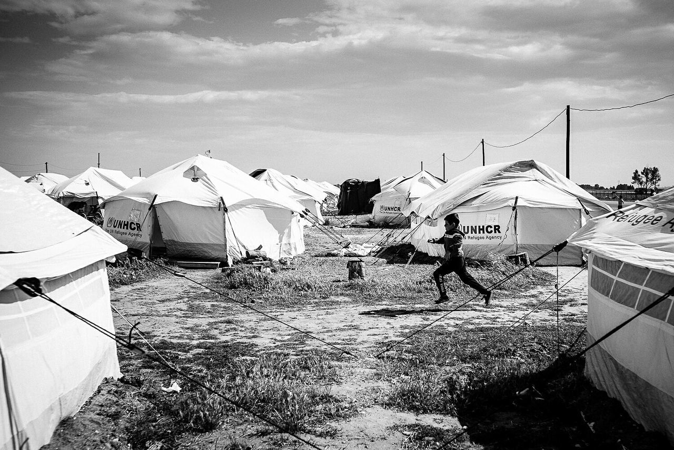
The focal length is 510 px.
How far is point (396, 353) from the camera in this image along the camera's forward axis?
24.3ft

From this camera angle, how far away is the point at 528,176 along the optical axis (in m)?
17.8

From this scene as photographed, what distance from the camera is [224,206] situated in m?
16.7

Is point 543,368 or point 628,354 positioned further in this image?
point 543,368

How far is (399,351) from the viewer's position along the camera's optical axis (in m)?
7.49

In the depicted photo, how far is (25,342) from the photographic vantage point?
423 cm

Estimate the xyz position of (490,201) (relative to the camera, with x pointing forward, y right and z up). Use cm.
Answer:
(1664, 498, 78)

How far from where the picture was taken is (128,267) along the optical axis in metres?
15.1

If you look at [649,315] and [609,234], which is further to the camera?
[609,234]

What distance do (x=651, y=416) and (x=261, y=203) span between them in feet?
48.2

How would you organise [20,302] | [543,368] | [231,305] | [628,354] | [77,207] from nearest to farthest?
[20,302] → [628,354] → [543,368] → [231,305] → [77,207]

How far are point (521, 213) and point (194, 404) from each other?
13.4 m

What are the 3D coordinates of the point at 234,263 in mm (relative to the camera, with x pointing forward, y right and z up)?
(16766, -3349, -1265)

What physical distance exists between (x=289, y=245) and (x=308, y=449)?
47.8 ft

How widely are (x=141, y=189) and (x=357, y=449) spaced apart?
15178mm

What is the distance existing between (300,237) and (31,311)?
16.2m

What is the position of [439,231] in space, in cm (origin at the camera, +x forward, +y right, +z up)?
(1789, 359, -21)

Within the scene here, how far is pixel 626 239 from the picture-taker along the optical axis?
5383 millimetres

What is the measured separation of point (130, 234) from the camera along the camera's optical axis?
58.8 feet

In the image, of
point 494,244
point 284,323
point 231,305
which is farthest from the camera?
point 494,244

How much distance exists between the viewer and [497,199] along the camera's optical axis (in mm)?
16562

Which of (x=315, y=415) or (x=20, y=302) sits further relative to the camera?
(x=315, y=415)

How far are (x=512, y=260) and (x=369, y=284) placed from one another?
5.35 meters
